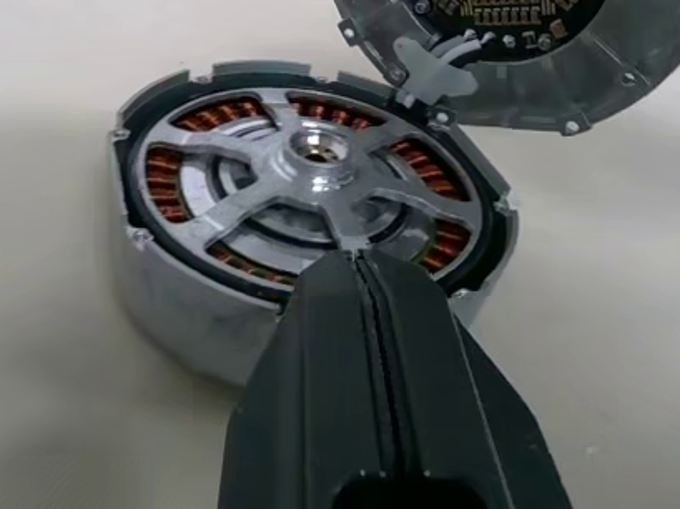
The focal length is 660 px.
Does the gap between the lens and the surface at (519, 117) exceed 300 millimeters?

no

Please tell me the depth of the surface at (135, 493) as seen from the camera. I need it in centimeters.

11.3 centimeters

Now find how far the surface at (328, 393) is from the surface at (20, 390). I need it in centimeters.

8.4 centimeters

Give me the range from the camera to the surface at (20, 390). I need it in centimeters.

12.2 centimeters

